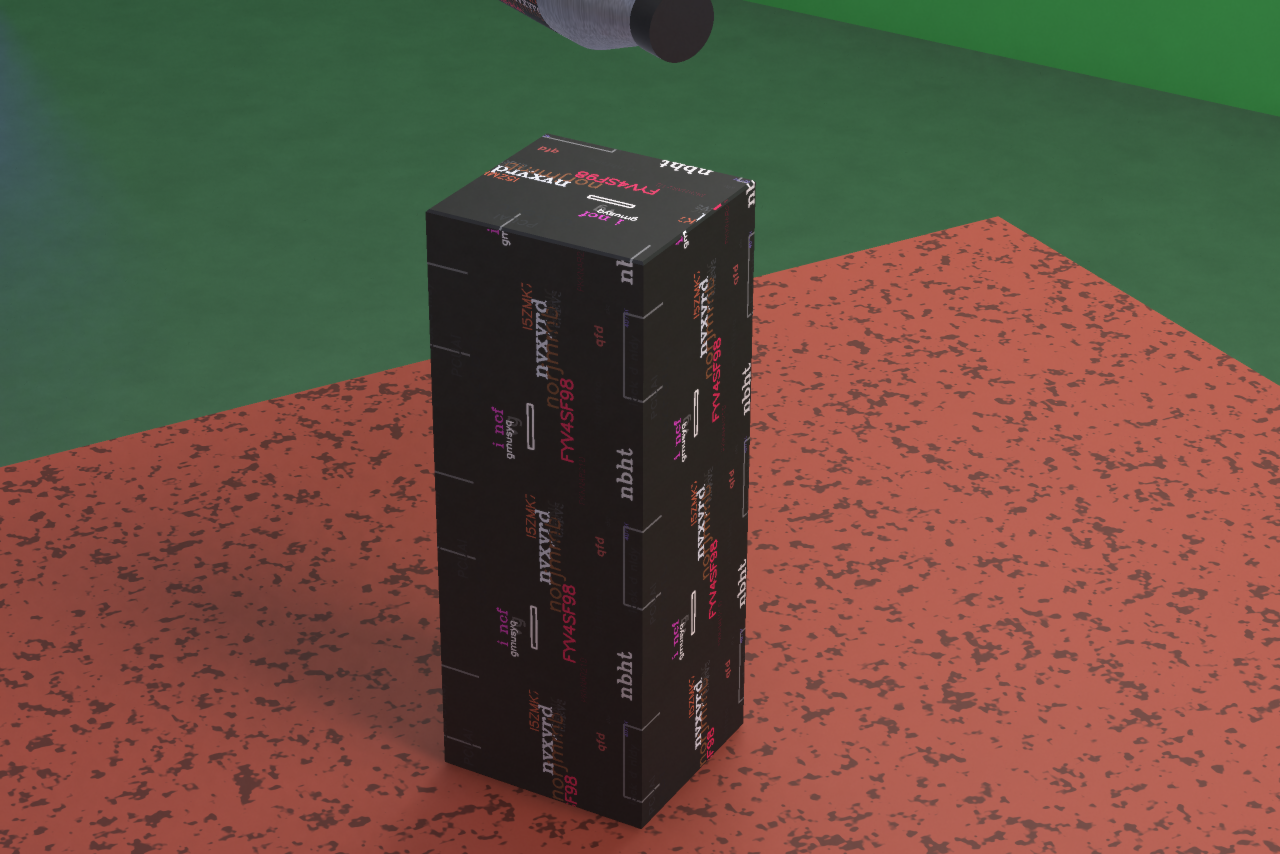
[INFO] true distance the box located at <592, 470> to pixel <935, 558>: 0.236 meters
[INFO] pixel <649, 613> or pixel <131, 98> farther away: Pixel <131, 98>
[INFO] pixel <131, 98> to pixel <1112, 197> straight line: 1.147 meters
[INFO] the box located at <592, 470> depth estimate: 0.871 meters
